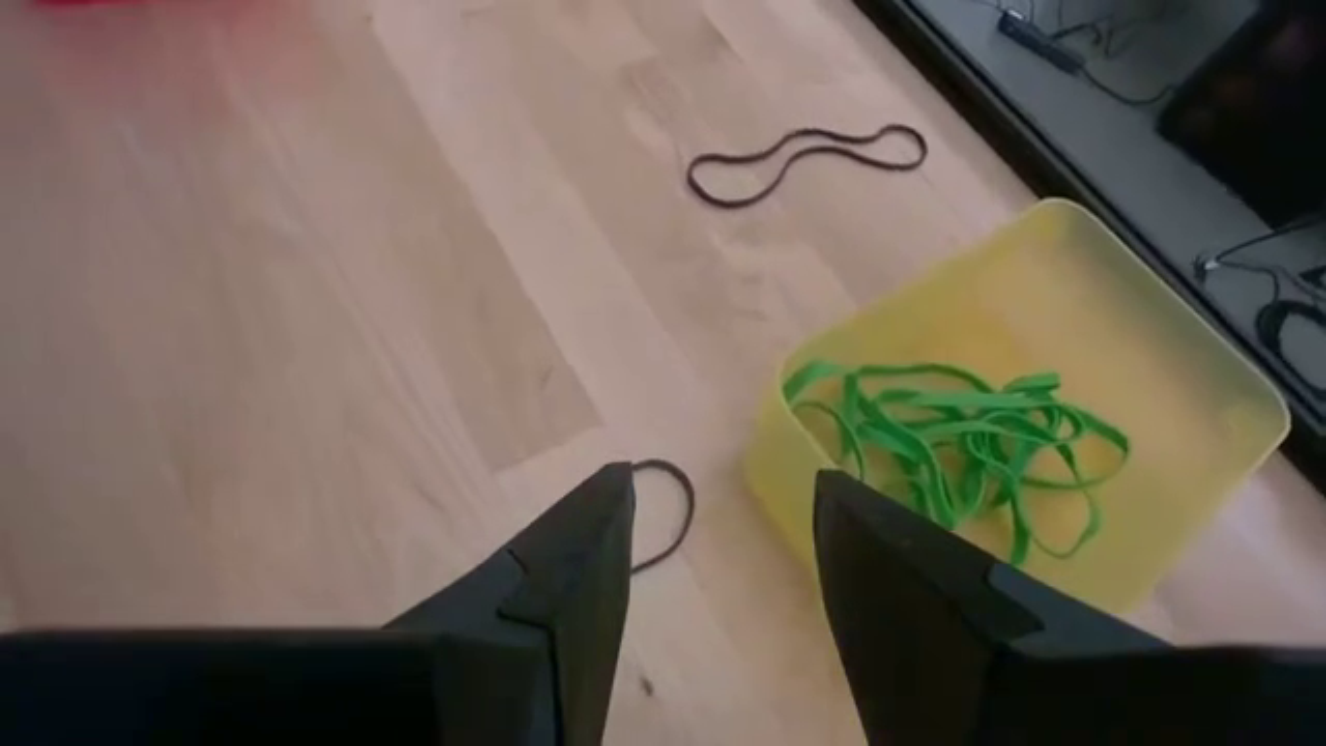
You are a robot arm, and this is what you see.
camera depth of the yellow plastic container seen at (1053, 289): 12 inches
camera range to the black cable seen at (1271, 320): 67 inches
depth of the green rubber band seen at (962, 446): 11 inches
